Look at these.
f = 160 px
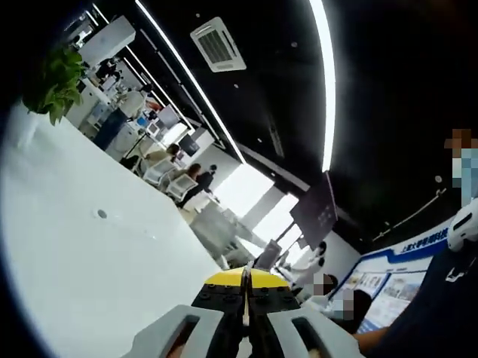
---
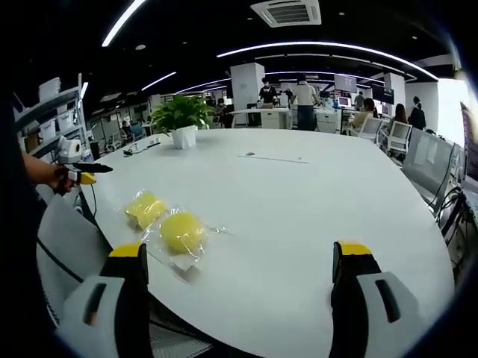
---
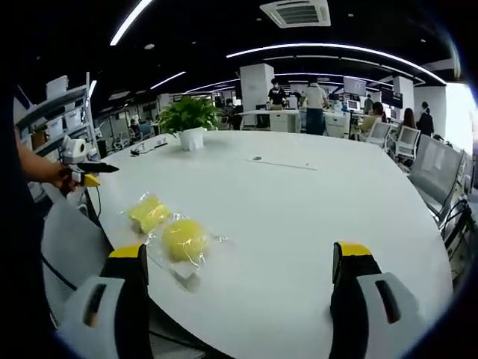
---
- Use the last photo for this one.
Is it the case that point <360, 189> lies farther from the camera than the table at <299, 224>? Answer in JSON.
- {"estimate": true}
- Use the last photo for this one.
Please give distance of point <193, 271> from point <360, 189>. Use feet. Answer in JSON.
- {"estimate_ft": 1.6}
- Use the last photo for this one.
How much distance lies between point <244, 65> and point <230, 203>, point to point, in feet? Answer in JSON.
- {"estimate_ft": 20.2}
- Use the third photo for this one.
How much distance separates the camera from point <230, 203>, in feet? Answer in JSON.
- {"estimate_ft": 1.3}
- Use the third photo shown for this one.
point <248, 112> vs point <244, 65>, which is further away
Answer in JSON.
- {"estimate": "point <244, 65>"}
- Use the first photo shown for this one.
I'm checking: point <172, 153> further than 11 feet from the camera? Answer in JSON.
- {"estimate": false}
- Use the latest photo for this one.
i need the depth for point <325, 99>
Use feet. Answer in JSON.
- {"estimate_ft": 7.3}
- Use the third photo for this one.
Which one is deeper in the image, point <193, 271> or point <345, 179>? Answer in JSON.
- {"estimate": "point <345, 179>"}
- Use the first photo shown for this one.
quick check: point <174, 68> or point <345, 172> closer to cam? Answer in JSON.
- {"estimate": "point <345, 172>"}
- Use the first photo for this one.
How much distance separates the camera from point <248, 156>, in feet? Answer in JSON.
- {"estimate_ft": 18.9}
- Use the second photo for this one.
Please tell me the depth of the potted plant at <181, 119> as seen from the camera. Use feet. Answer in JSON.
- {"estimate_ft": 2.6}
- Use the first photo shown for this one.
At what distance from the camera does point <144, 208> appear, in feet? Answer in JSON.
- {"estimate_ft": 2.3}
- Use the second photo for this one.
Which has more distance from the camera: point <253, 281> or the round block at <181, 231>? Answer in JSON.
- {"estimate": "round block at <181, 231>"}
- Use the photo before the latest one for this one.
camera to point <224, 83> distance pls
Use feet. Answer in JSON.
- {"estimate_ft": 18.6}
